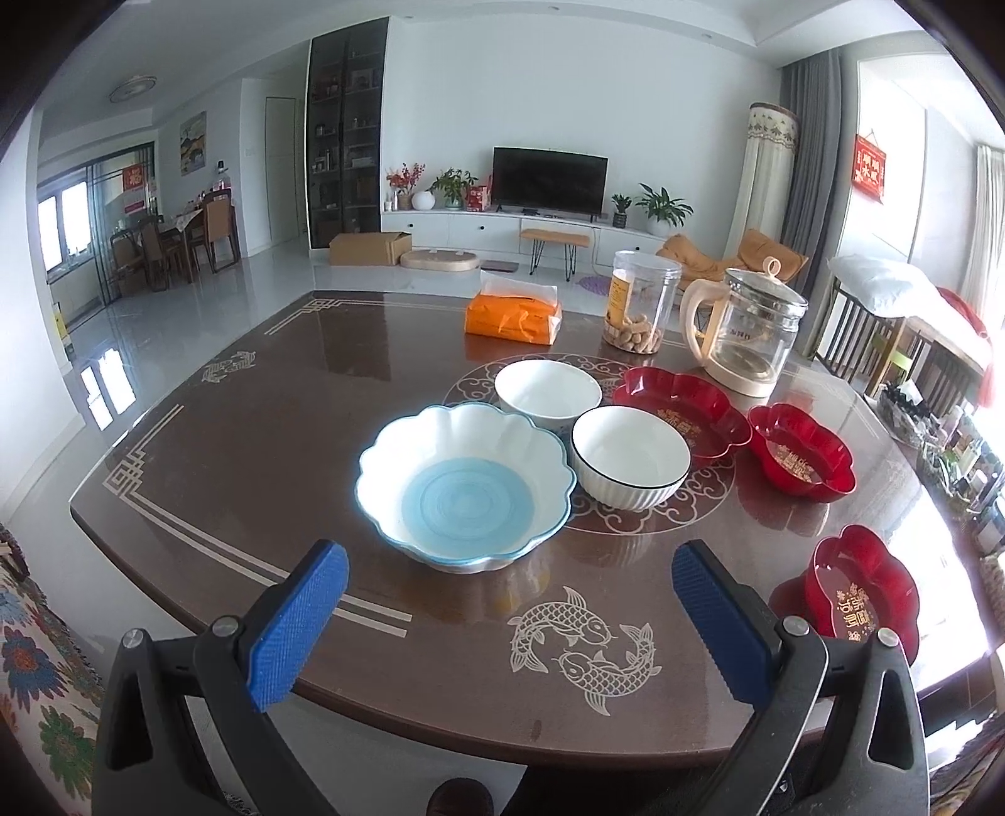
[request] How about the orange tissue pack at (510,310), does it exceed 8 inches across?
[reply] Nope.
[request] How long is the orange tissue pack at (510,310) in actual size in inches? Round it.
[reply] 6 inches.
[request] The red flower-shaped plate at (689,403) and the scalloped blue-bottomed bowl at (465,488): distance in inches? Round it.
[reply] 13 inches.
